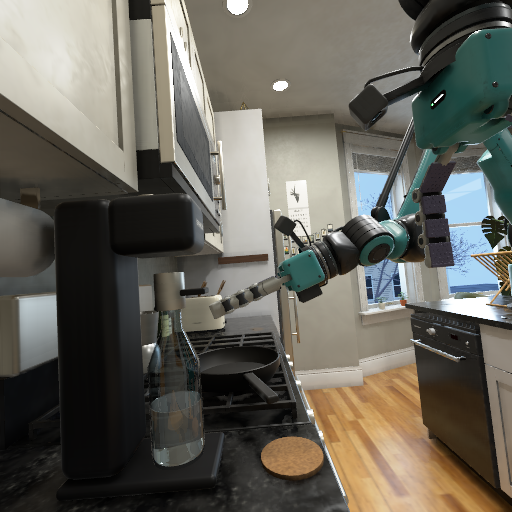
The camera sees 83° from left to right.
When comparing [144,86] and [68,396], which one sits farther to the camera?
[144,86]

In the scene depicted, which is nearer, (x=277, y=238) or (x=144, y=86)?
(x=144, y=86)

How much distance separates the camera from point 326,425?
7.310 ft

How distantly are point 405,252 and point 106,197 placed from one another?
25.35 inches

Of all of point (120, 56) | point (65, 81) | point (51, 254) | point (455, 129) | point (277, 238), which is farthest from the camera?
point (277, 238)

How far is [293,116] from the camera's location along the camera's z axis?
3140 millimetres

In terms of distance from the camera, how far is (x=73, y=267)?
0.412 meters

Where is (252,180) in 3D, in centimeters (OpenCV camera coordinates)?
(-2.6, -55.5, 211.0)

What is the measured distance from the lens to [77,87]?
39.9cm

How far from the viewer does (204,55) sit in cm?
218.9

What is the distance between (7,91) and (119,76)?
308 mm

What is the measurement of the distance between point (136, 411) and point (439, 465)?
203.3 centimetres

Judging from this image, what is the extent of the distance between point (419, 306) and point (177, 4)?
206.2cm

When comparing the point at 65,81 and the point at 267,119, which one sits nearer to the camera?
the point at 65,81

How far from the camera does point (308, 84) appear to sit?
2.625 metres

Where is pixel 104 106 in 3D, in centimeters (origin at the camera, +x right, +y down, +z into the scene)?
(-25.0, -24.6, 47.3)

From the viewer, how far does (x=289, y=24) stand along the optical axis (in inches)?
77.77

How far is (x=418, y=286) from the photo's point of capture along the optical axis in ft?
11.815

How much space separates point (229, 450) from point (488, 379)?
4.878 ft

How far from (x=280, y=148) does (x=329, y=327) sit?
1977 mm

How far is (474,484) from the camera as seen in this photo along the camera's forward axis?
153.1cm

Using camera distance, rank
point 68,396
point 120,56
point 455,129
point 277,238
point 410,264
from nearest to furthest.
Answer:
point 455,129, point 68,396, point 120,56, point 277,238, point 410,264

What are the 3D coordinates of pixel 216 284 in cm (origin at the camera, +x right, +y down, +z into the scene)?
(-28.3, 20.4, 205.8)
